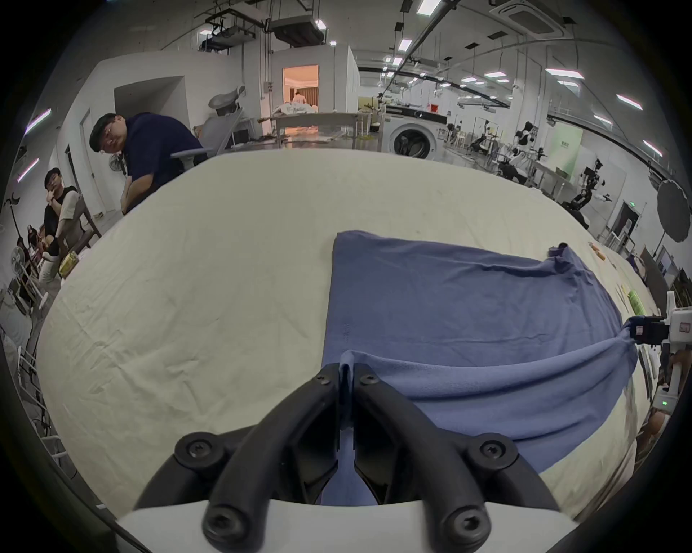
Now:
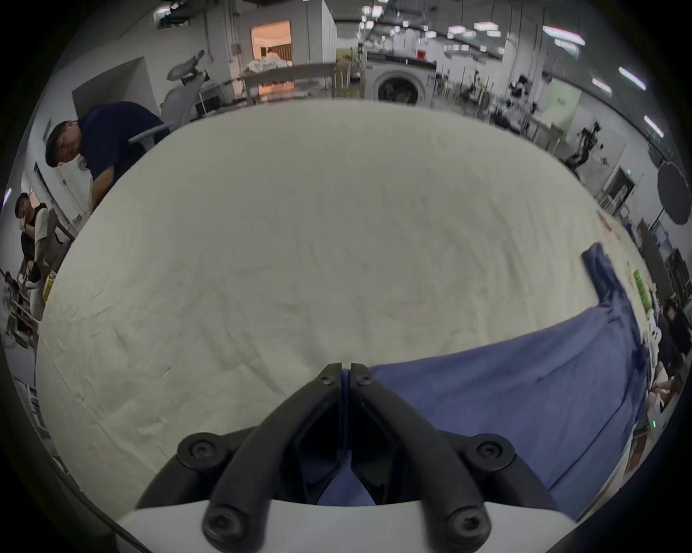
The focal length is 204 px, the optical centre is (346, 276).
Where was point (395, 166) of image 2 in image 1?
[398, 208]
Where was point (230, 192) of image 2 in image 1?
[270, 216]
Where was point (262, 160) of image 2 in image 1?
[294, 195]
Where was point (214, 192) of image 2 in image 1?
[255, 214]
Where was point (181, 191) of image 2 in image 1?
[223, 209]
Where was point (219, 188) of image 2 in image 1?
[259, 212]
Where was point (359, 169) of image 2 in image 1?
[370, 210]
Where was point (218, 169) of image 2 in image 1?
[257, 197]
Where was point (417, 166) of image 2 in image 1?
[416, 209]
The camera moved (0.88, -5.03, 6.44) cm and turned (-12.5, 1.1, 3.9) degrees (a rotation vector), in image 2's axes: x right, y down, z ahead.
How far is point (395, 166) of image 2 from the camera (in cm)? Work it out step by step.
Match in image 1: (398, 208)
Lens distortion: too large to triangulate
Estimated depth ≈ 27.2 cm
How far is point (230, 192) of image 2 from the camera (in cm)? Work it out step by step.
Match in image 1: (270, 216)
Lens distortion: too large to triangulate
Estimated depth ≈ 23.6 cm
